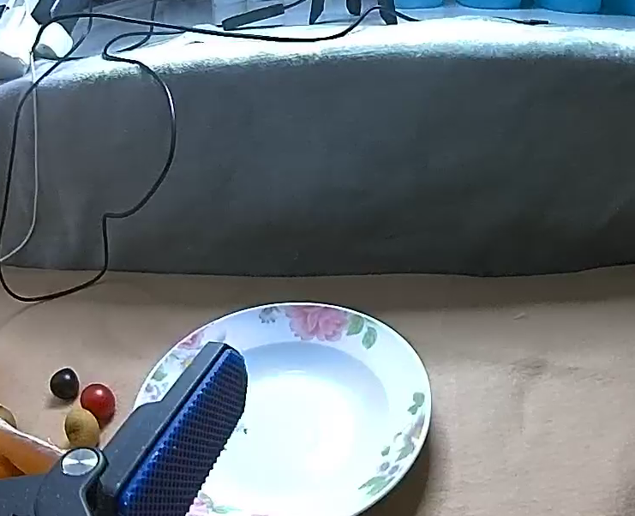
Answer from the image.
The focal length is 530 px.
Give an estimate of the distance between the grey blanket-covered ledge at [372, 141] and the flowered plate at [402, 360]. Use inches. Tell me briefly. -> I get 6.1 inches.
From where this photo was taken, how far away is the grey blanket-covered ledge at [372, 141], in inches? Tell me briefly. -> 14.5 inches, roughly.
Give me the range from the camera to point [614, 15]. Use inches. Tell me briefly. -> Around 18.7 inches.
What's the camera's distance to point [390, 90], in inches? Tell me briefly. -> About 13.6 inches.
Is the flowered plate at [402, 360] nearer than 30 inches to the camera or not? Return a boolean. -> true
